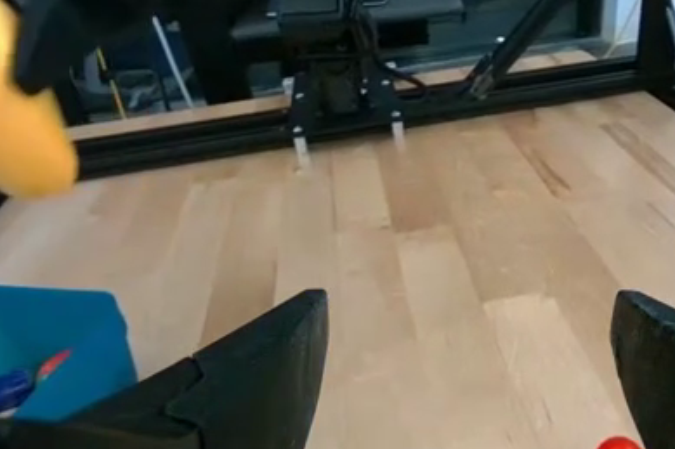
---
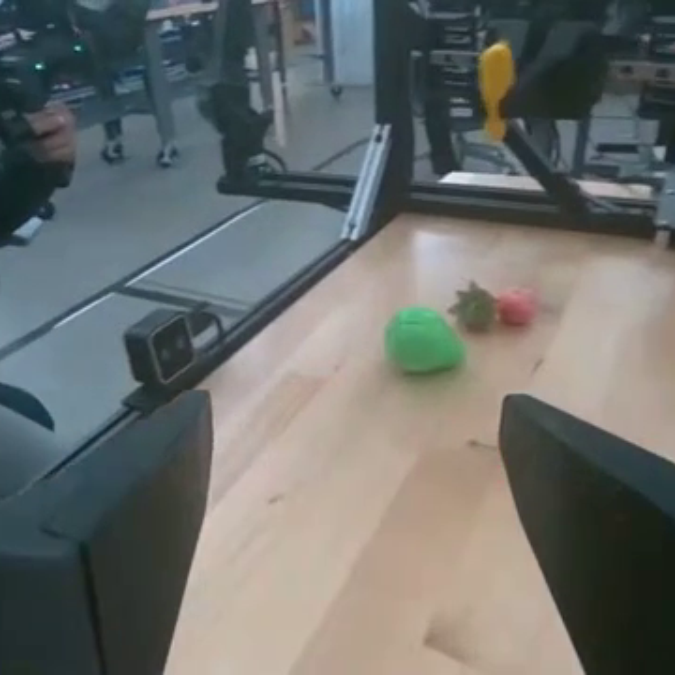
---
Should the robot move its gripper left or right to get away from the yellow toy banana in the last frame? left
